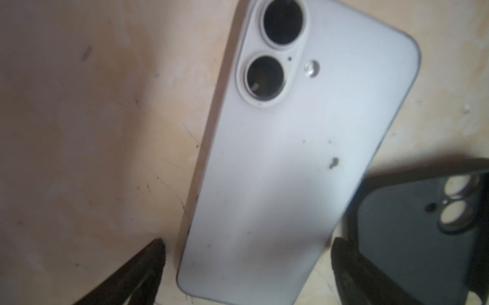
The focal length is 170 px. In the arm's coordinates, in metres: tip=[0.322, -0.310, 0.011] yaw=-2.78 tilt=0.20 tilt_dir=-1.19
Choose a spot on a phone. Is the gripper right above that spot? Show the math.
Phone: at (321, 73)
Where the gripper would land: (246, 250)
Gap right in the picture ≈ 0.031 m
Gap up in the picture ≈ 0.084 m
Picture right, in the arm's axes = (cos(yaw), sin(yaw)) = (cos(-2.78), sin(-2.78)) = (-0.935, -0.354)
Picture up, in the arm's axes = (-sin(yaw), cos(yaw)) = (0.354, -0.935)
Move = gap right * picture right + gap up * picture up = 0.031 * (-0.935, -0.354) + 0.084 * (0.354, -0.935) = (0.001, -0.090) m
New position = tip + move = (0.322, -0.310) + (0.001, -0.090) = (0.323, -0.400) m
Length of the move = sqrt(0.001^2 + (-0.090)^2) = 0.090 m
Lined up (within 0.02 m)? 0.090 >= 0.02, so no
